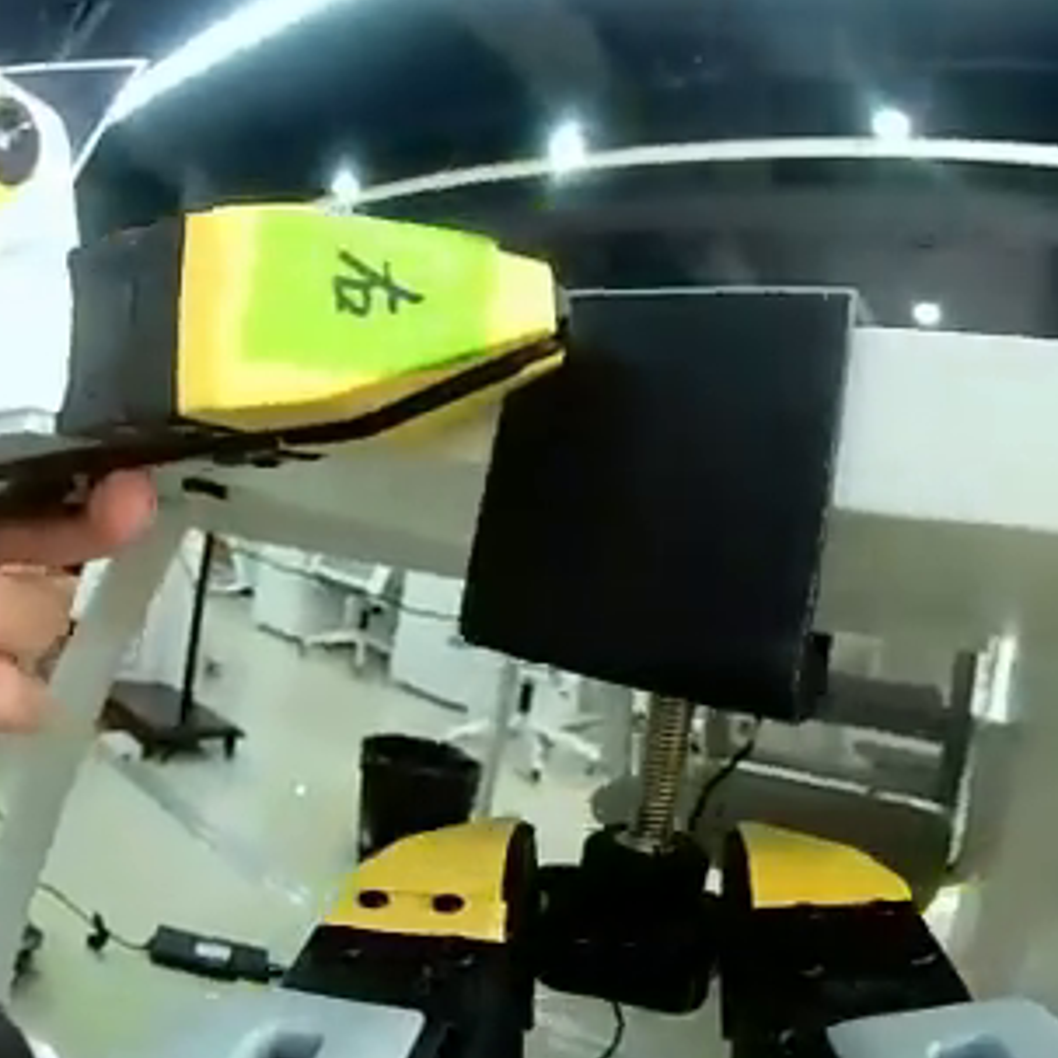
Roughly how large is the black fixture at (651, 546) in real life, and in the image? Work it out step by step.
Physical size ≈ 5.2 cm
Opposite edges: (641, 691), (669, 290)
Size in the image = √((669 - 641)² + (691 - 290)²) = 402 px
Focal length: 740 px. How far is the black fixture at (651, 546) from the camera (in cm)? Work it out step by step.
Distance = focal length × physical size / size in the image = 740 × 5.2 / 402 = 9.6 cm
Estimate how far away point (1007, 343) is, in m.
0.081
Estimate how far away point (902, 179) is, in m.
3.080
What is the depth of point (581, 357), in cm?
10.1
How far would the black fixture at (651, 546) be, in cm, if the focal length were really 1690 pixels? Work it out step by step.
Distance = focal length × physical size / size in the image = 1690 × 5.2 / 402 = 21.9 cm
